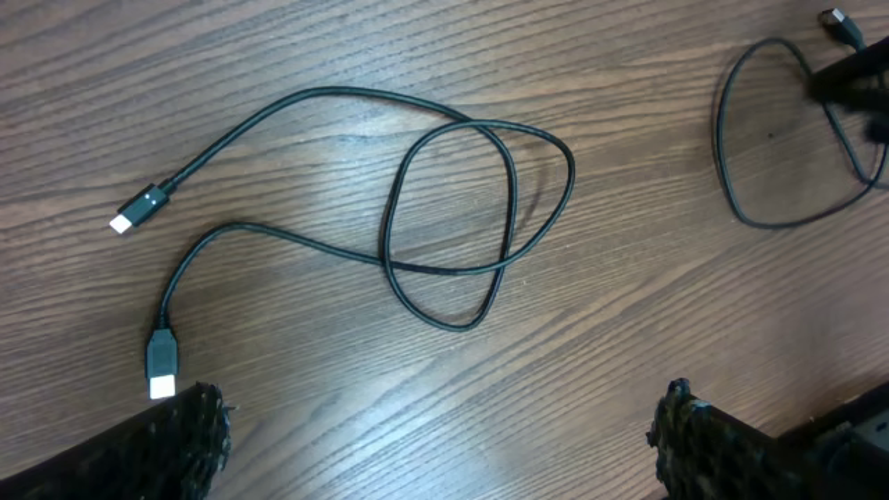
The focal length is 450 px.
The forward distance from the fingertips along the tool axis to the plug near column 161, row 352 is 12.9cm.
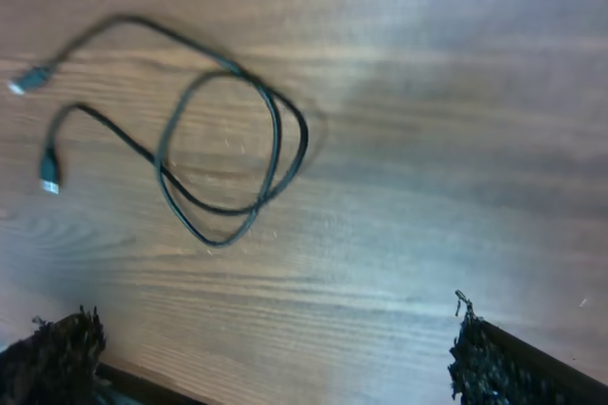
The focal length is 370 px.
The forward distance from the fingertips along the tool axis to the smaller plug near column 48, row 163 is 24.5cm.
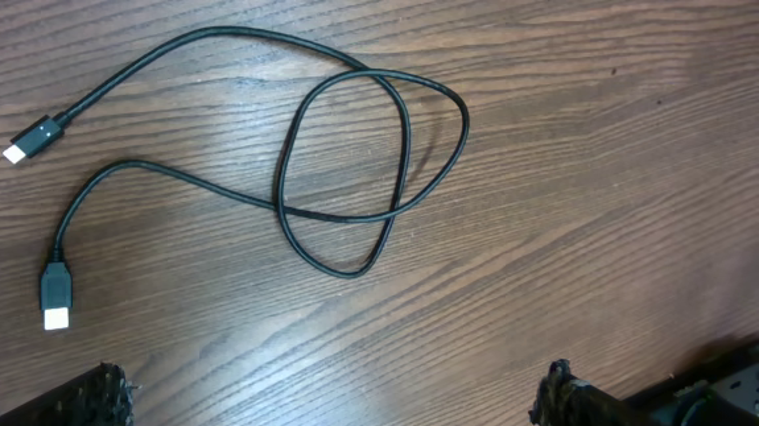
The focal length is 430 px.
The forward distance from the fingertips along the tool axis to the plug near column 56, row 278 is 13.5cm.
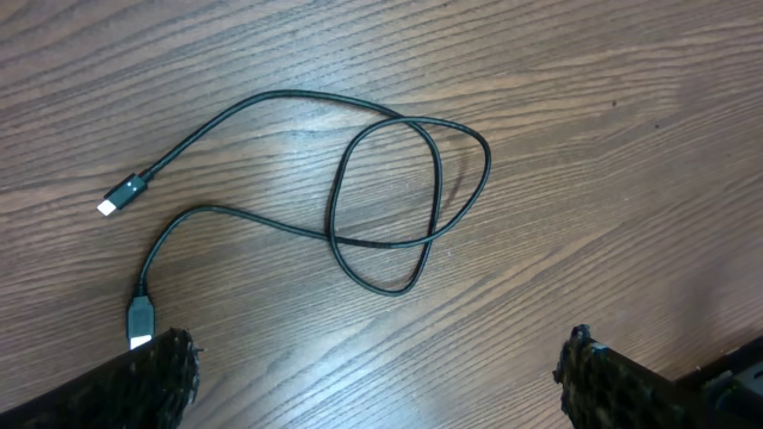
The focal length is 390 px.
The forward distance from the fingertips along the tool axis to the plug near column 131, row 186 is 15.6cm.
